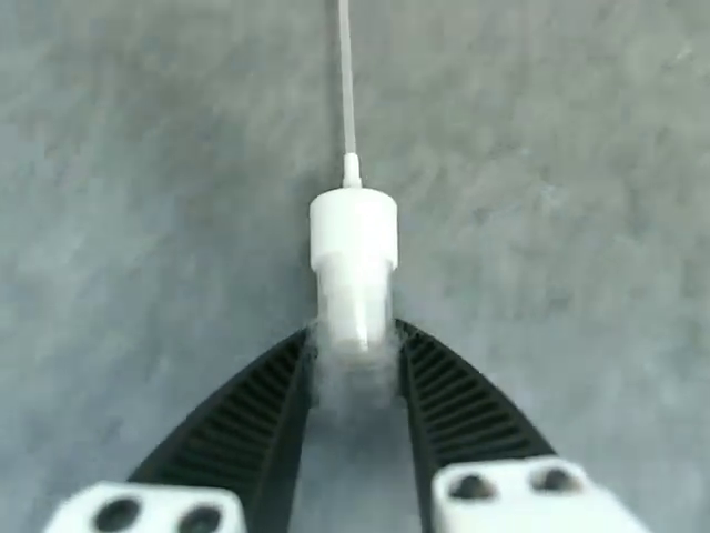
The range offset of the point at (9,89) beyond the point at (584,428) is 1.9 inches.
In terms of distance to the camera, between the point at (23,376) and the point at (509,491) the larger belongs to the point at (23,376).
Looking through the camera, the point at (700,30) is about 5.8 inches away.
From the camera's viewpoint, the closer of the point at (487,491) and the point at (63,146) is the point at (487,491).
